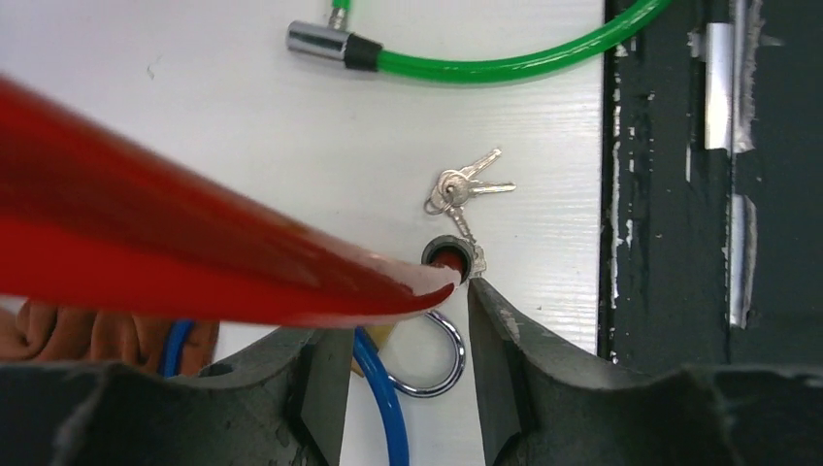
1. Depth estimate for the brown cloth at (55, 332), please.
around 0.283 m
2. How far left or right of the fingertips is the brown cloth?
left 0.245 m
